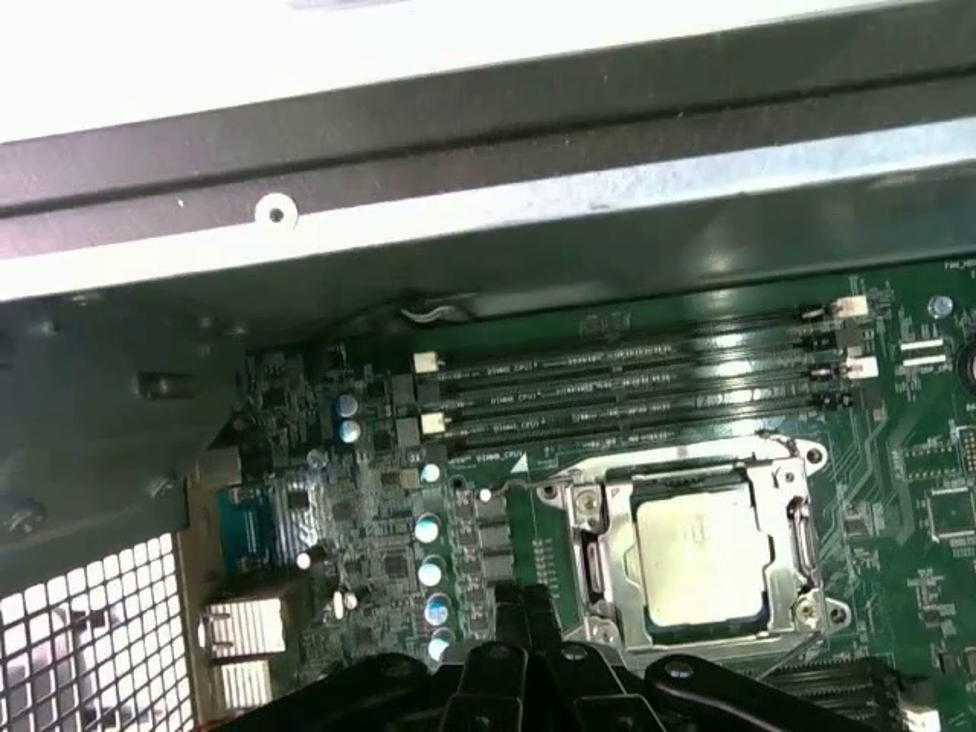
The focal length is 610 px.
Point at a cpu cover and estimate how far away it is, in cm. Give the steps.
Position in the image: (604, 548)
Edges: (575, 573), (813, 536)
Apparent size = sqrt((813 - 575)**2 + (573 - 536)**2) = 241 px
True size ~ 8.2 cm
Distance from the camera = focal length * true size / apparent size = 610 * 8.2 / 241 = 20.8 cm
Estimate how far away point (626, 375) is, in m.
0.214
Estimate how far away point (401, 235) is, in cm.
7.0
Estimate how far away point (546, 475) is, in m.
0.215
